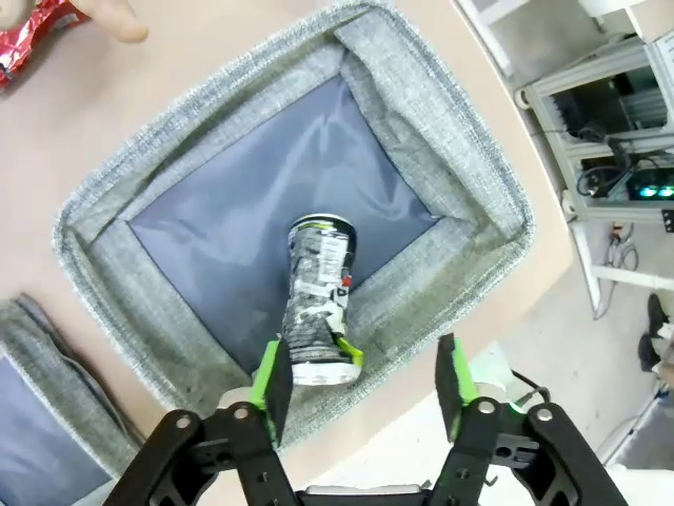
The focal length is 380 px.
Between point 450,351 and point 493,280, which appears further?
point 493,280

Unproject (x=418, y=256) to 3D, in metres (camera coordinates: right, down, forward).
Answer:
(0.068, -0.002, 0.326)

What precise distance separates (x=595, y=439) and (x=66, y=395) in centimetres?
253.9

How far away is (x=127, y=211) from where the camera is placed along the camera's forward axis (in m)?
0.258

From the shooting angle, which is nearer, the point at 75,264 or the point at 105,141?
the point at 75,264

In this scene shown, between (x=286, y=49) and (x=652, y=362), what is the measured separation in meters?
2.743

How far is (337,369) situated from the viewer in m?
0.220

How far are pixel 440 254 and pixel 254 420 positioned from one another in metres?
0.257

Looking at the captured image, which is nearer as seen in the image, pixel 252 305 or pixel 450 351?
pixel 450 351

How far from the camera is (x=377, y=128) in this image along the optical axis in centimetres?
29.8

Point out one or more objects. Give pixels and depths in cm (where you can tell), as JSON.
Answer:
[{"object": "can", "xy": [318, 302], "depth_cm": 24.7}, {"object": "basket", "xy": [159, 168]}]

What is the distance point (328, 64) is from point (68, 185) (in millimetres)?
233

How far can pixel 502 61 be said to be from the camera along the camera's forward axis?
126.4 cm

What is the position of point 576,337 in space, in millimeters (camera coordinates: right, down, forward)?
(1133, 379, 1563)

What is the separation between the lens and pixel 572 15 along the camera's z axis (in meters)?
1.357

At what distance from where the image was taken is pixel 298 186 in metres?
0.297

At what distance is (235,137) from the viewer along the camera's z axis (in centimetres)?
27.7

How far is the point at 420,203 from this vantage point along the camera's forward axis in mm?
327
